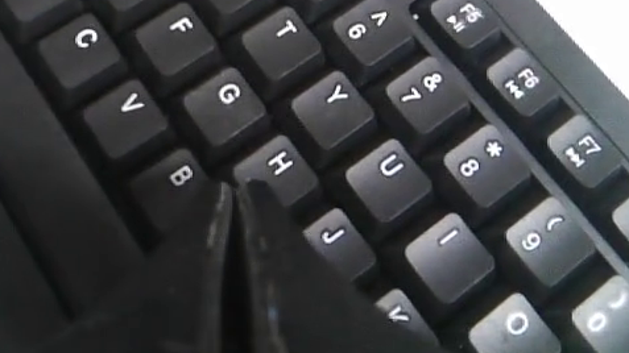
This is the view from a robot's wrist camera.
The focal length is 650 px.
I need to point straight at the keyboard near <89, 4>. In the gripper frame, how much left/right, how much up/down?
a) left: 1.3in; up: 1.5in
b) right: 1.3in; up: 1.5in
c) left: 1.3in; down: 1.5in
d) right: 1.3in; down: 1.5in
a)
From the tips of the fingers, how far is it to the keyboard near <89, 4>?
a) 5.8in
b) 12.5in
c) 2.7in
c)
